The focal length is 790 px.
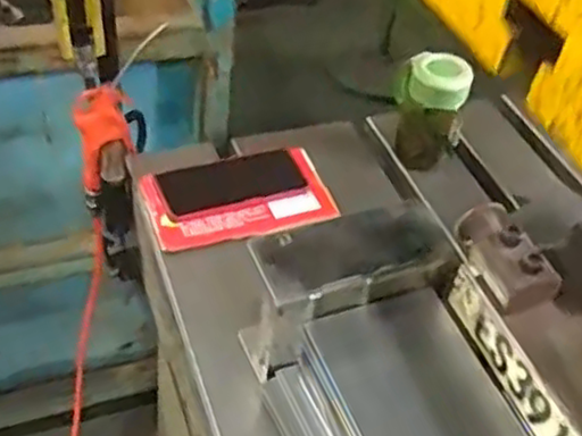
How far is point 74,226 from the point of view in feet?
4.455

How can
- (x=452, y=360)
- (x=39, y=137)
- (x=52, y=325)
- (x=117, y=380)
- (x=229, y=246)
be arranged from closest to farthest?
(x=452, y=360) < (x=229, y=246) < (x=39, y=137) < (x=52, y=325) < (x=117, y=380)

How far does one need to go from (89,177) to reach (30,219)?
428mm

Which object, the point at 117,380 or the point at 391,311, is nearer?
the point at 391,311

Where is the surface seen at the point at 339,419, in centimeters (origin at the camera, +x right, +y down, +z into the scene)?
(3.9, 16.2, 63.4)

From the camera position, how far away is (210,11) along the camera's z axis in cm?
108.1

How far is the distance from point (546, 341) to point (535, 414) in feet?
0.184

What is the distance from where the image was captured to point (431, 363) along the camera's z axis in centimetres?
64.9

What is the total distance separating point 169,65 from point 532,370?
79.2 centimetres

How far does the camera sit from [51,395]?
1.620m

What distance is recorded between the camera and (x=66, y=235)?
1.364 metres

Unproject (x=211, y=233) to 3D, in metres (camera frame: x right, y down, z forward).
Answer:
(-0.084, 0.016, 0.831)

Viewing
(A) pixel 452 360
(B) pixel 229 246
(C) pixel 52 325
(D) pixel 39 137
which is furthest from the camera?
(C) pixel 52 325

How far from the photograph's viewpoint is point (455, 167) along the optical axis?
96.2cm

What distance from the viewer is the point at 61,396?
5.352 ft

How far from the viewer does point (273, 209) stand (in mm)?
863

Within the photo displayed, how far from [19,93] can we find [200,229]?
461 millimetres

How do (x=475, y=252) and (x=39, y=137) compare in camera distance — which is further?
(x=39, y=137)

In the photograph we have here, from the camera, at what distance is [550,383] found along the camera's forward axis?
0.584m

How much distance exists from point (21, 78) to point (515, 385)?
799mm

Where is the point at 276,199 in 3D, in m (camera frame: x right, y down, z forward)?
(-0.016, -0.021, 0.868)

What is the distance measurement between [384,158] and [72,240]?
0.604 metres

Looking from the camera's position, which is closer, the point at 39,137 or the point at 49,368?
the point at 39,137
